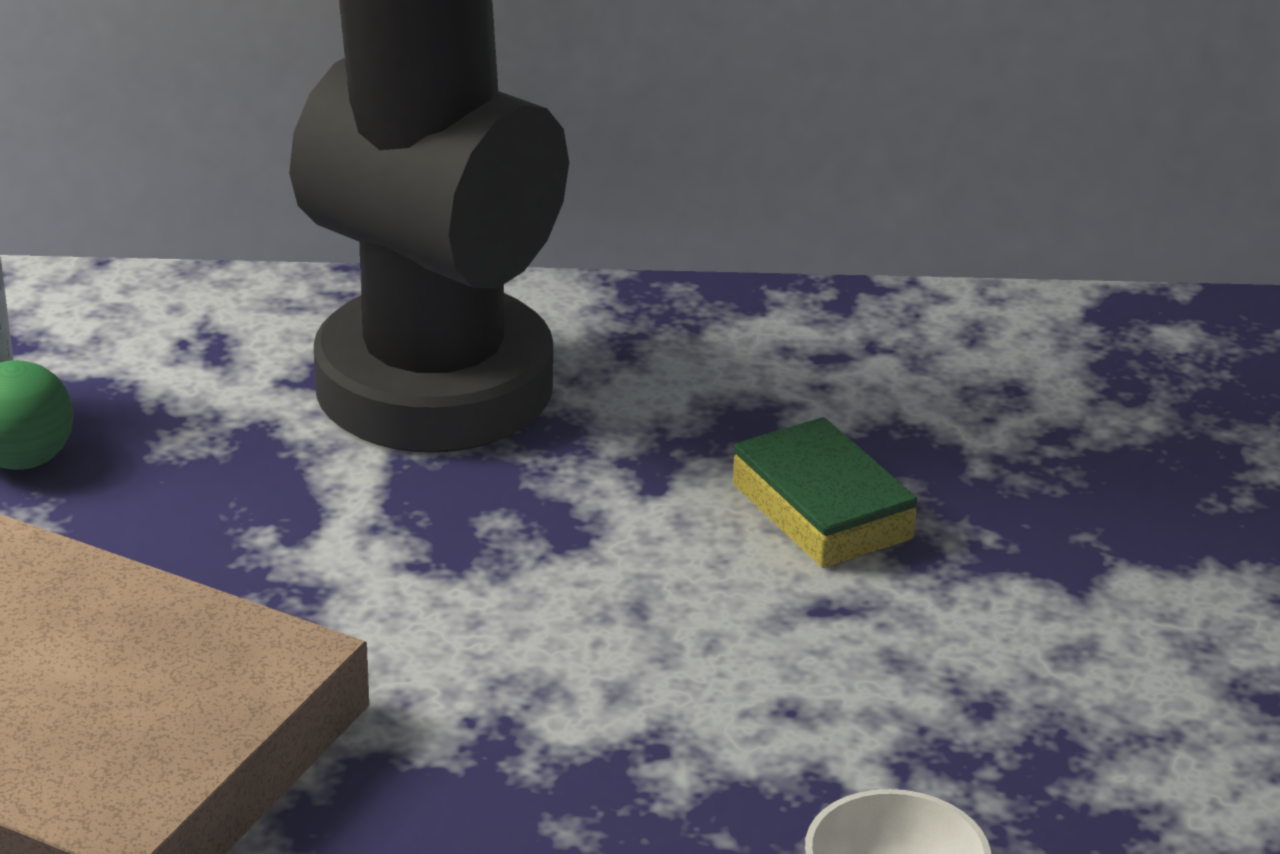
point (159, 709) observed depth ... 1.2 m
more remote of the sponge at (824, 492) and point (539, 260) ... point (539, 260)
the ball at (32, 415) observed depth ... 1.4 m
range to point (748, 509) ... 1.4 m
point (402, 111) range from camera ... 1.4 m
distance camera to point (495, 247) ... 1.4 m
